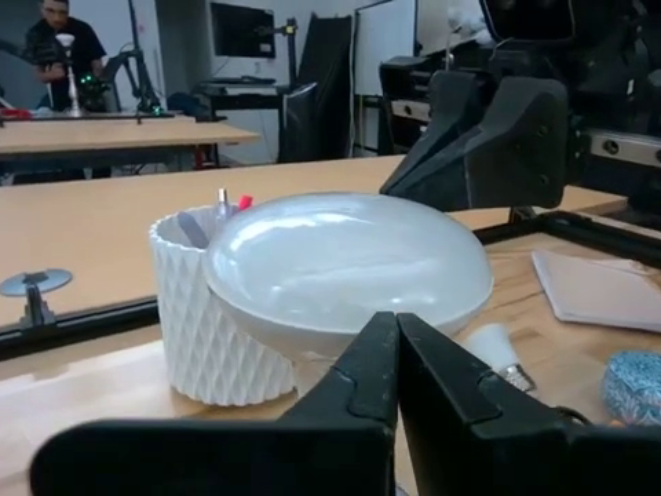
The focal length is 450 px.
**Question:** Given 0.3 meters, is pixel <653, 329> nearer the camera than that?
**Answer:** no

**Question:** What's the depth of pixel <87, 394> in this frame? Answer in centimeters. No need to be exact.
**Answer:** 33 centimeters.

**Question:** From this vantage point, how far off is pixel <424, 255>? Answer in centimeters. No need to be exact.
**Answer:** Around 14 centimeters.

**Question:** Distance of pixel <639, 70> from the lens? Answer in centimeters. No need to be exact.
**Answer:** Looks like 21 centimeters.

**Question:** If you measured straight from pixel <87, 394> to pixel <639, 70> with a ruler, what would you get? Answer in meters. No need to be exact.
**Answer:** Roughly 0.40 meters in a straight line.

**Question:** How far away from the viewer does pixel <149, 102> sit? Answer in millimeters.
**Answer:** It's 3295 millimeters away.

